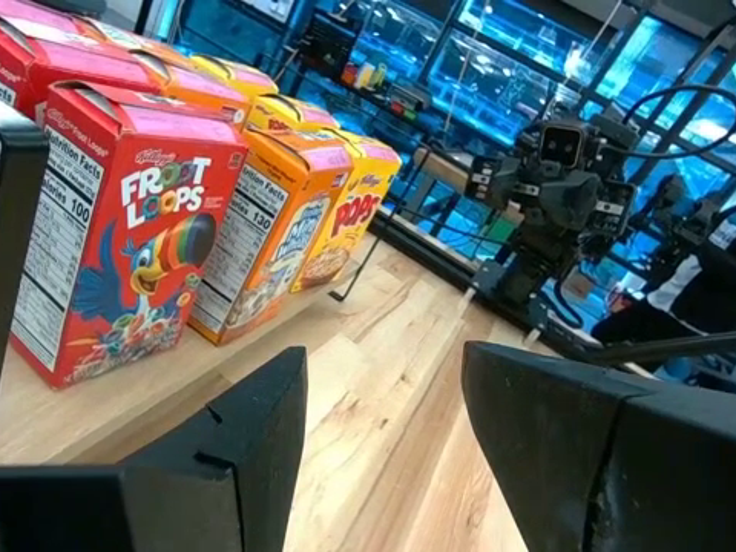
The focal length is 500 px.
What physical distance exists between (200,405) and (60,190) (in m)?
0.168

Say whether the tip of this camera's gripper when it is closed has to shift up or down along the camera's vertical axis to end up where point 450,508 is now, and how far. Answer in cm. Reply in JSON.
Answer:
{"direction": "down", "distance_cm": 13.5}

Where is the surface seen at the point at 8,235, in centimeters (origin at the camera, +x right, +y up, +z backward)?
(-8.4, 0.9, -11.0)

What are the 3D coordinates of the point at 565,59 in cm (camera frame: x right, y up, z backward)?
(104.3, 115.5, -270.9)

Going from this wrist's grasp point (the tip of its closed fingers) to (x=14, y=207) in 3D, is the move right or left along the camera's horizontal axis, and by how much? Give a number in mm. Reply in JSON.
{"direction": "left", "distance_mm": 83}

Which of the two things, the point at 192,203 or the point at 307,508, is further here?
the point at 307,508

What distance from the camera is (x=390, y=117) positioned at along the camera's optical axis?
9.407 ft

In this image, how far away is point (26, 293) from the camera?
187 mm

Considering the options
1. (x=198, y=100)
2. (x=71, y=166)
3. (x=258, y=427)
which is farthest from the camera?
(x=198, y=100)

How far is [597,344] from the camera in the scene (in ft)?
2.325

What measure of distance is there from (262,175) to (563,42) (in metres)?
2.942

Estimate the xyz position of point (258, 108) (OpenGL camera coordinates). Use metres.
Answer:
(-0.075, 0.114, -0.334)

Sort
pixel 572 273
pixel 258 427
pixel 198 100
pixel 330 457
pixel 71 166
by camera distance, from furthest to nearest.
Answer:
pixel 572 273 → pixel 330 457 → pixel 198 100 → pixel 71 166 → pixel 258 427

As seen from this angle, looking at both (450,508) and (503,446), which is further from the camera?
(450,508)

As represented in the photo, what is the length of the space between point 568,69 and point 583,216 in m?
2.522

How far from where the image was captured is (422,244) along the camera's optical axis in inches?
30.14

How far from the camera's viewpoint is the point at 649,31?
2.598 metres

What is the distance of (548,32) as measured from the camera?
2.704 metres

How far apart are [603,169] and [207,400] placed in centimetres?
51.3

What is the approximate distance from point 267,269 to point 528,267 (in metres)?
0.460

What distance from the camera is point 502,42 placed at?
274.7 cm

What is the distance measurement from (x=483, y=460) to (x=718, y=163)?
312.8 centimetres

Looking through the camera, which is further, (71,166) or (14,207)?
(71,166)

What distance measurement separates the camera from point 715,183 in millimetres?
2857

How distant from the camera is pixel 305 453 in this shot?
1.007ft

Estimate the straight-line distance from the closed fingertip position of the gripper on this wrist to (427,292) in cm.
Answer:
57.6

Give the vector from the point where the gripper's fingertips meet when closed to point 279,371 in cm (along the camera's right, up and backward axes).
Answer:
(-1.9, 0.3, 2.2)
